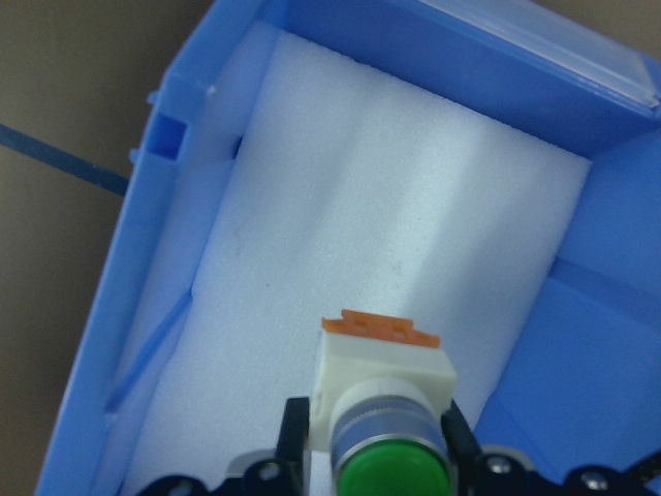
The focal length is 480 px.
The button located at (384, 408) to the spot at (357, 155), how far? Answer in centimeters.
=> 16.6 cm
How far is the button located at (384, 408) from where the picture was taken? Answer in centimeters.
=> 13.4 cm
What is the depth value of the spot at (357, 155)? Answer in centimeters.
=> 26.8 cm
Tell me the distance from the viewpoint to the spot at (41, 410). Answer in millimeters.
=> 289 mm
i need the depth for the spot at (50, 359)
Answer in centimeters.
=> 28.4 cm
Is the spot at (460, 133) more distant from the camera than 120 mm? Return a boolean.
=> true
